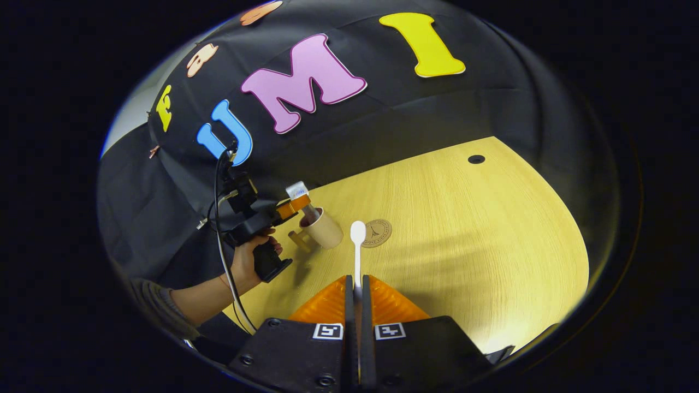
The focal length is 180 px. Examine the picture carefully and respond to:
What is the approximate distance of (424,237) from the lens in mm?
325

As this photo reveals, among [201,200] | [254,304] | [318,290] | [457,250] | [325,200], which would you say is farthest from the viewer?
[201,200]

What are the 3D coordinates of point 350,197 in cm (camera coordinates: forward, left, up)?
(60.9, -0.4, 1.7)

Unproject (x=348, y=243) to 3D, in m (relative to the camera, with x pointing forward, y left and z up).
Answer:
(0.432, 0.004, -0.119)

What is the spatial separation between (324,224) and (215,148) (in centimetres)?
70.3

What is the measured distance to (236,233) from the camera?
0.233m

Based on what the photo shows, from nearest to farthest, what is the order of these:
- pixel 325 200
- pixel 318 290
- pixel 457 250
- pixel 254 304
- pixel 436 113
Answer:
pixel 457 250
pixel 318 290
pixel 254 304
pixel 436 113
pixel 325 200

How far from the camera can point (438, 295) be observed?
215 millimetres

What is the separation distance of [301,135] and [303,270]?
1.712 ft

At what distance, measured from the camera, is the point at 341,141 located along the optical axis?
23.85 inches

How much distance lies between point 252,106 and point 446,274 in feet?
2.587

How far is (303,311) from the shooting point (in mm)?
82

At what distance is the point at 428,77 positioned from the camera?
357mm

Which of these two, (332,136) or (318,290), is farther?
(332,136)

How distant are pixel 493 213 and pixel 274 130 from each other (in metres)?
0.733

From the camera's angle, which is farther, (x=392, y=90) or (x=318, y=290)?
(x=392, y=90)

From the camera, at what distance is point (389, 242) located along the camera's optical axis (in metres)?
0.364

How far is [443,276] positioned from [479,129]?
56.7cm

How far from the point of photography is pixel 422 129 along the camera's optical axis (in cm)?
51.4

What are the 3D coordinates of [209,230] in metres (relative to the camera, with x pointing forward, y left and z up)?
(0.873, 0.924, -0.217)

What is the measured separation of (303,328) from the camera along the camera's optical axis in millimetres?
60

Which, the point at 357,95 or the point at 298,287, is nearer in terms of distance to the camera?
the point at 298,287

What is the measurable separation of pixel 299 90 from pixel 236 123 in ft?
1.019
